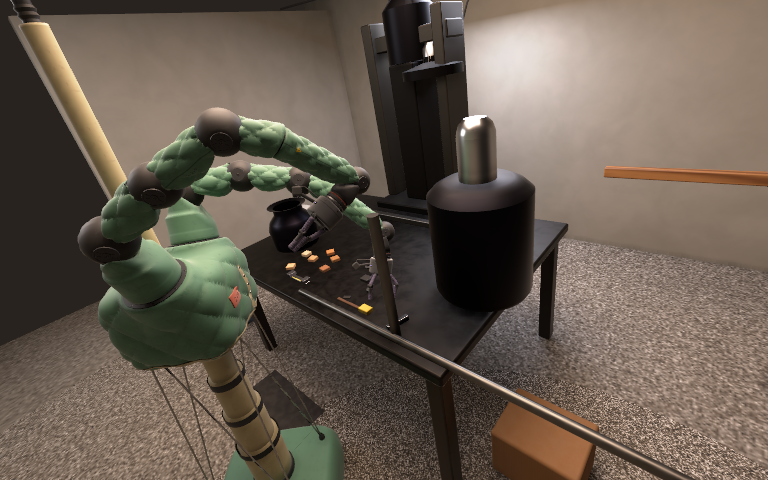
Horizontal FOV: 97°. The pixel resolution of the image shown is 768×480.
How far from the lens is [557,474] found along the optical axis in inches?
49.77

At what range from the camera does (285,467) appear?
1.439 metres

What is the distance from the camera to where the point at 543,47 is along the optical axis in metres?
2.674

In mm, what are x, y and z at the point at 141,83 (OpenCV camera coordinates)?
(-1971, -1272, 2771)

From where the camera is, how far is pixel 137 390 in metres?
2.371

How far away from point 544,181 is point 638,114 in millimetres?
840

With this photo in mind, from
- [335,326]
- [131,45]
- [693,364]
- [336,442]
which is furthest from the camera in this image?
[131,45]

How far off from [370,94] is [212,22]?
5.604ft

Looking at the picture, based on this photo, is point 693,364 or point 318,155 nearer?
point 318,155

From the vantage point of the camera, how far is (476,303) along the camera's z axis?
130.8 centimetres

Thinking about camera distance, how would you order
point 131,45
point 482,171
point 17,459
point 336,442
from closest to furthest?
point 482,171, point 336,442, point 17,459, point 131,45

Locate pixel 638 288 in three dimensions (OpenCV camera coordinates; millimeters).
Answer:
(1820, 347, 2437)

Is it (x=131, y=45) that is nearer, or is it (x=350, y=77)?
(x=131, y=45)

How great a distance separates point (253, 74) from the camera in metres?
3.406

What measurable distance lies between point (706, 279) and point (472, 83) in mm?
2388

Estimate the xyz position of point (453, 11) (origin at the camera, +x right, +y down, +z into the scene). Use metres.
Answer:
(0.377, -1.238, 1.847)

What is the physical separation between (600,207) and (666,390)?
5.298 feet

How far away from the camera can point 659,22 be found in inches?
86.32

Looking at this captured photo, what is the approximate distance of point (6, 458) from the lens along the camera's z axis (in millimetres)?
2045

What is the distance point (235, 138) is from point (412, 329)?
918 millimetres

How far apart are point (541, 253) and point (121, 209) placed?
1.598 meters

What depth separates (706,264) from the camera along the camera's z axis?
2544 millimetres
